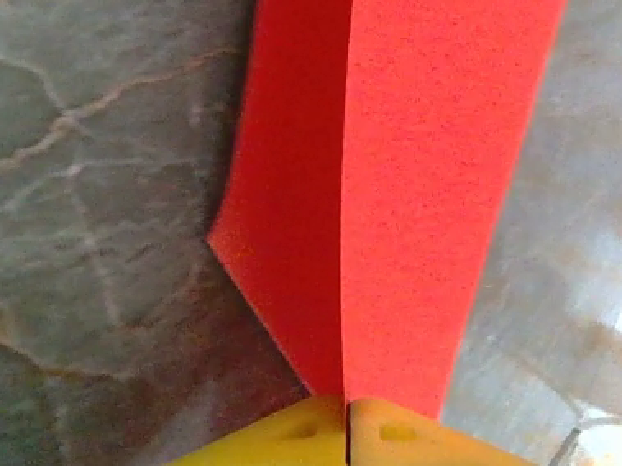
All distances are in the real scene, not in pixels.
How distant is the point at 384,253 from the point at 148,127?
0.067 m

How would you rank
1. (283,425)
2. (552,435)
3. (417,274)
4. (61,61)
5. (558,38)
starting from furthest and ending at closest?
(552,435) > (558,38) > (417,274) > (283,425) > (61,61)

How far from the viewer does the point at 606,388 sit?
0.665 metres

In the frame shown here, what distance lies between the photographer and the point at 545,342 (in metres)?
0.328

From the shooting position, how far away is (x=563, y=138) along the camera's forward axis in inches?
8.55

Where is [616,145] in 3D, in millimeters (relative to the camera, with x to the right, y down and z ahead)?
(148, -42, 300)

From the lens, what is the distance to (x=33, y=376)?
2.91 inches

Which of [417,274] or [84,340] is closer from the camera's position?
[84,340]

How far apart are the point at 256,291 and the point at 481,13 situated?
0.077 m

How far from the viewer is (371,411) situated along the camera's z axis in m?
0.085

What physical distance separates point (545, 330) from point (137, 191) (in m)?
0.283

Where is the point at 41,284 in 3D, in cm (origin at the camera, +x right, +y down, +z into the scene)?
(-2.8, 0.5, 7.0)

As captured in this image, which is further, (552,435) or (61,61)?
(552,435)

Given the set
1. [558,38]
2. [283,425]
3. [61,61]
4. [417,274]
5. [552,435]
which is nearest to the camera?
[61,61]

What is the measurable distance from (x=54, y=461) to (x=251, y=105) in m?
0.049

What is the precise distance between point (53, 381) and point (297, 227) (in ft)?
0.111

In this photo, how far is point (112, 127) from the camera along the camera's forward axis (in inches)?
2.73

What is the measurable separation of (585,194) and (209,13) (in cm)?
24.5

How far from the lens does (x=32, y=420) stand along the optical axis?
76 mm

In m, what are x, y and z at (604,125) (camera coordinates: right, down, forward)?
(0.125, -0.046, 0.265)

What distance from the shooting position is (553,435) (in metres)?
0.495

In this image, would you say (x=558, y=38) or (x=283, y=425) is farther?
(x=558, y=38)

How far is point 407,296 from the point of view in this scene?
14.7 cm
